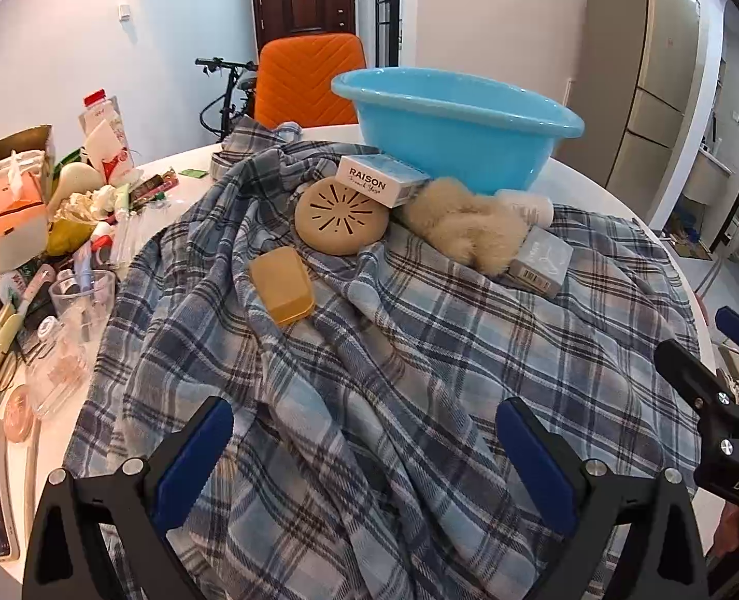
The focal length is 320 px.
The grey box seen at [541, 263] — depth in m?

0.239 m

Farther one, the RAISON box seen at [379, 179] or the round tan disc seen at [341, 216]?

The round tan disc

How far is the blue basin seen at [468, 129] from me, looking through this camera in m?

0.244 m

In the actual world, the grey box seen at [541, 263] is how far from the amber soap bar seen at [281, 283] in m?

0.208 m

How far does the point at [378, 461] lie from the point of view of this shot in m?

0.147 m

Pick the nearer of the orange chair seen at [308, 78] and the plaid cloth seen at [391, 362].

The plaid cloth

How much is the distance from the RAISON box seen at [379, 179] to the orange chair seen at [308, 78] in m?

0.935 m

